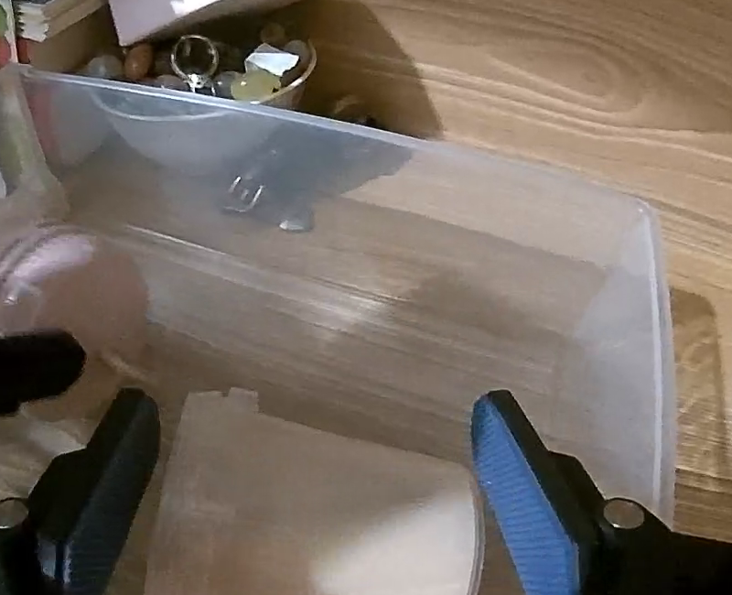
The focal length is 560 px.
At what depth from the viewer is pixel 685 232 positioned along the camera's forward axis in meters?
0.265

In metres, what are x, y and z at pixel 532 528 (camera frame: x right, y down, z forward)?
(0.029, 0.039, 0.087)

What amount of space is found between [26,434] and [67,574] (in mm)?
130

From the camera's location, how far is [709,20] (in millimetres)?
201

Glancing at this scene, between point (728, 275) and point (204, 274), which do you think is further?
point (728, 275)

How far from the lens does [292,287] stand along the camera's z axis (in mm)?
223

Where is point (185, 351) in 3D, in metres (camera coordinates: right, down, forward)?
(-0.066, 0.021, 0.199)

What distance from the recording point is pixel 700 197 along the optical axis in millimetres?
264

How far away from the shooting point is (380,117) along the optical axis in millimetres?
293

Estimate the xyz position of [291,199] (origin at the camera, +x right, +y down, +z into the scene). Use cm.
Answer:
(-2.7, -3.6, 20.2)

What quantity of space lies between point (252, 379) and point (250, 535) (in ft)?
0.322

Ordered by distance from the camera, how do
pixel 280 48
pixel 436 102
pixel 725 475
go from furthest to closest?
pixel 436 102, pixel 280 48, pixel 725 475

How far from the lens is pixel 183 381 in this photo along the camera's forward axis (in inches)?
7.51

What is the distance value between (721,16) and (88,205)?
310mm

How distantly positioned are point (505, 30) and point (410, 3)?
48 millimetres

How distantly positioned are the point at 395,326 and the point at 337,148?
0.072 m

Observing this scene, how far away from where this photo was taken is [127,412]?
10.0 centimetres

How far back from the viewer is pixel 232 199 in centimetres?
21.4

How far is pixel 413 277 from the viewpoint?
8.28 inches

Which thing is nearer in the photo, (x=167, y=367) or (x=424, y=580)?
(x=424, y=580)

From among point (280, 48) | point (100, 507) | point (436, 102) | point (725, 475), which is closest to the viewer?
point (100, 507)

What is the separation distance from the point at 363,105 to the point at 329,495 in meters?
0.228
